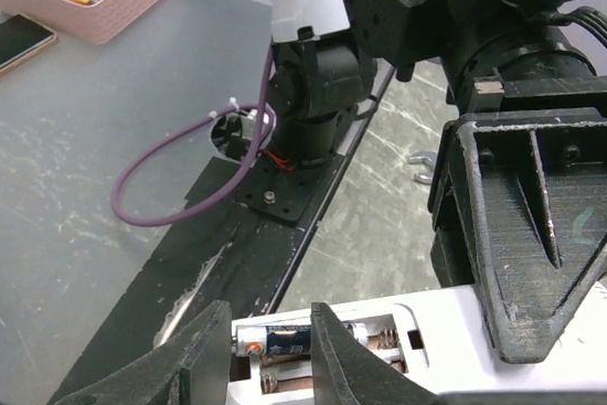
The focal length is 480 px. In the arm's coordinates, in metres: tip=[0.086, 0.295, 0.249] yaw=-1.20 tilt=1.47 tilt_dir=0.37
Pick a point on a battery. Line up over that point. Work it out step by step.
Battery: pixel (259, 340)
Spot straight below the gripper: (267, 322)
Offset right in the picture ~ -0.003 m
Offset up in the picture ~ -0.007 m
Picture right, in the arm's axes = (cos(yaw), sin(yaw)) = (cos(-1.20), sin(-1.20)) = (0.362, -0.932)
Picture up, in the arm's axes = (-sin(yaw), cos(yaw)) = (0.932, 0.362)
Move = offset right * picture right + offset up * picture up = -0.003 * (0.362, -0.932) + (-0.007) * (0.932, 0.362) = (-0.008, 0.000) m
Target = tip + move = (0.086, 0.295) + (-0.008, 0.000) = (0.078, 0.295) m
Distance to move = sqrt((-0.008)**2 + 0.000**2) = 0.008 m
Lined up before moving (within 0.02 m)? 0.008 < 0.02, so yes
